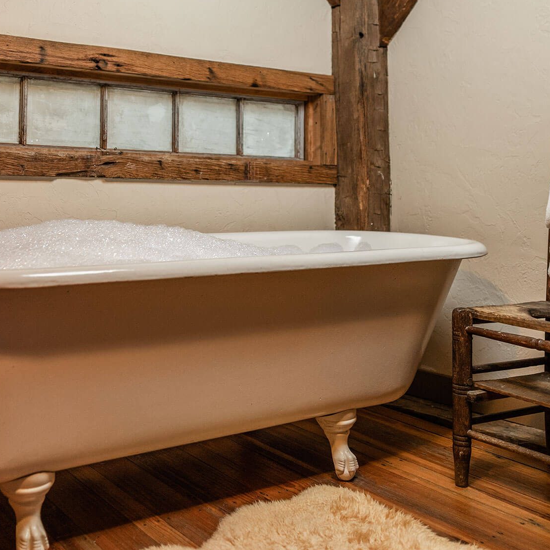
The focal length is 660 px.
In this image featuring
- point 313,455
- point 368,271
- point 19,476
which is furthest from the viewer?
point 313,455

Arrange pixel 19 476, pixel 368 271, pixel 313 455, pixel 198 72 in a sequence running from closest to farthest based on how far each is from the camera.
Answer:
1. pixel 19 476
2. pixel 368 271
3. pixel 313 455
4. pixel 198 72

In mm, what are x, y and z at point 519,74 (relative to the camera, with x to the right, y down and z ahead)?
(840, -688, 2290)

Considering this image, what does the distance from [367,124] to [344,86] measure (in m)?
0.20

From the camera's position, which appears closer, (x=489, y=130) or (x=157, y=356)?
(x=157, y=356)

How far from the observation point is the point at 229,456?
6.90ft

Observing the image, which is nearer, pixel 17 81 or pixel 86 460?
pixel 86 460

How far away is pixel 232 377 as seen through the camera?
1606mm

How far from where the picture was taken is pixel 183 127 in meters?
2.65

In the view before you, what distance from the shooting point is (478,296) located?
2.48 m

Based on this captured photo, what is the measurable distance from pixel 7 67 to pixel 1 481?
145 cm

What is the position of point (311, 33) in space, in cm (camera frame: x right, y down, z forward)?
(16, -103, 285)

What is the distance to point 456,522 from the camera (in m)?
1.63

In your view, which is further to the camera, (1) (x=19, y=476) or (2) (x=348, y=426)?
(2) (x=348, y=426)

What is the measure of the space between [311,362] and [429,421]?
3.02 feet

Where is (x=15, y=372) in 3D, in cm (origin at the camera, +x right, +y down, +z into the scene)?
(-51, 19, 131)

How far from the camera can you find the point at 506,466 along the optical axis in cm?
201

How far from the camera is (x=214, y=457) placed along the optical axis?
2092mm

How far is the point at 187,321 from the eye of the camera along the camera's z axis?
4.87ft

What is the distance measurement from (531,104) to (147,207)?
4.59ft

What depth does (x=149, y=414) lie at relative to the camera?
150 centimetres

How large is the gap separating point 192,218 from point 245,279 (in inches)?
42.8

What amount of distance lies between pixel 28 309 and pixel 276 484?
93 centimetres
